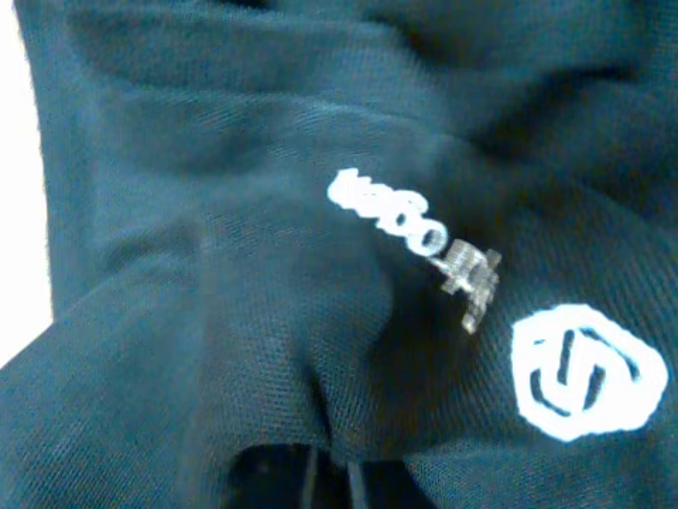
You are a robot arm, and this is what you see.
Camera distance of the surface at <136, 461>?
about 0.09 m
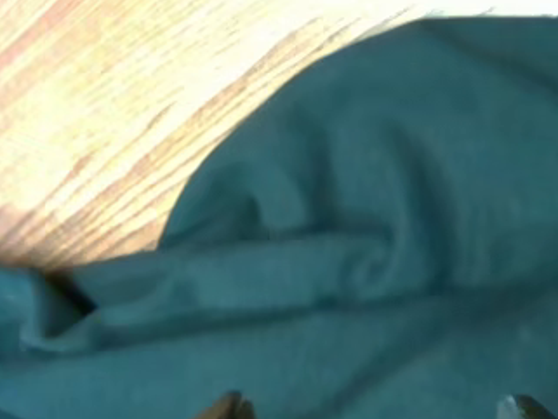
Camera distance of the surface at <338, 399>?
about 0.20 m
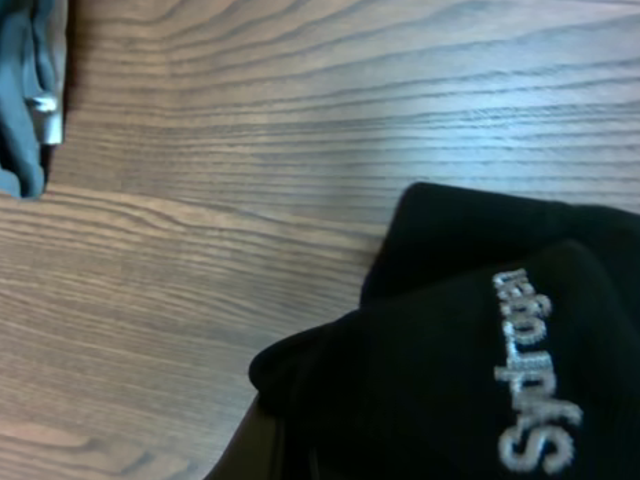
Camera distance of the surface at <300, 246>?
about 0.25 m
